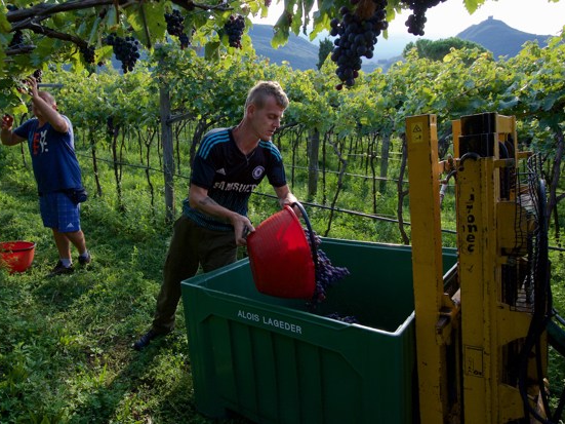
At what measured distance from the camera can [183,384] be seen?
2.79 m

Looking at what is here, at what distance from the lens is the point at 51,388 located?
2.60m

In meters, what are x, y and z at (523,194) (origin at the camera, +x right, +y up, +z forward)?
(1.10, 0.08, 2.12)

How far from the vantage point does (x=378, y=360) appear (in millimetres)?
1722

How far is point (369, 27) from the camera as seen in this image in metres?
1.57

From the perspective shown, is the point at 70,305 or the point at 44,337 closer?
the point at 44,337

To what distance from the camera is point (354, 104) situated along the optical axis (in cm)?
640

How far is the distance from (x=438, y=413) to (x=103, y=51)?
249 cm

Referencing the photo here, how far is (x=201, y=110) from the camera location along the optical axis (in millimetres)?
5902

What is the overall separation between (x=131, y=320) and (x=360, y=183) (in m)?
7.03

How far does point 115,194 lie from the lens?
23.7 ft

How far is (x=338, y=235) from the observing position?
5980 millimetres

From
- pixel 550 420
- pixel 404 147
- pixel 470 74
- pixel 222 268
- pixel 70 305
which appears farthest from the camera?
pixel 404 147

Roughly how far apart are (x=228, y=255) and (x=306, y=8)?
5.73 ft

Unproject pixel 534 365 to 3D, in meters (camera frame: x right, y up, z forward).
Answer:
(1.18, -0.72, 2.17)

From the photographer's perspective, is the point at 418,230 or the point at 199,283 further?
the point at 199,283

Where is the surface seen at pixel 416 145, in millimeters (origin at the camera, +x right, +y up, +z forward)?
(494, 247, 1677)

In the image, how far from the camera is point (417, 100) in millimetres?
4645

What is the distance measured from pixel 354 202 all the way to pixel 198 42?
5279 millimetres

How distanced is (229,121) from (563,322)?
4799 mm

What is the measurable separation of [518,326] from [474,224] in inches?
16.6

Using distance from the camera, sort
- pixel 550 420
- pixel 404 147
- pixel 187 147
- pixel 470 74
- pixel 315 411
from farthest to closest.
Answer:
pixel 187 147, pixel 404 147, pixel 470 74, pixel 315 411, pixel 550 420

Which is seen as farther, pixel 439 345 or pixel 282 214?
pixel 282 214
